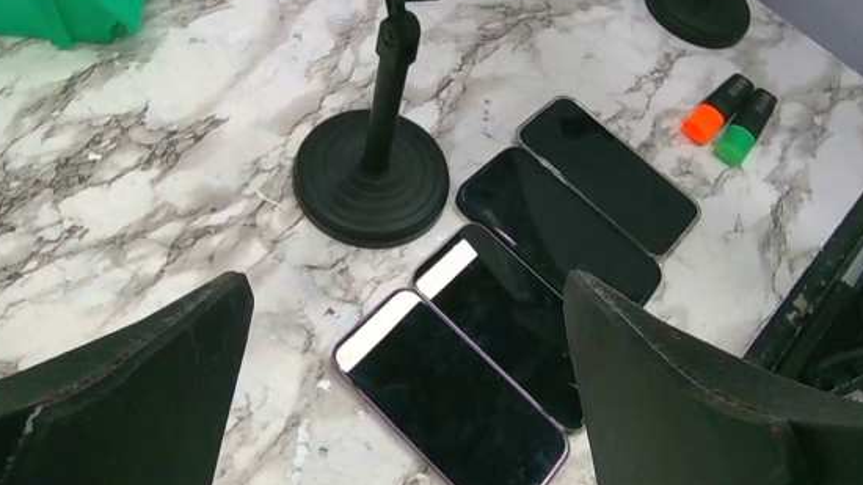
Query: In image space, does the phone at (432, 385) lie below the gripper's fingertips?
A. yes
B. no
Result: A
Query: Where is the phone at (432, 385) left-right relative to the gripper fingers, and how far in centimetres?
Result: Right: 0.5cm
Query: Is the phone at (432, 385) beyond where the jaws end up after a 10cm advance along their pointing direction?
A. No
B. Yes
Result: A
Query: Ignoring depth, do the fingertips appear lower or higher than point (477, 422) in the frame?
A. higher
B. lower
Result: A
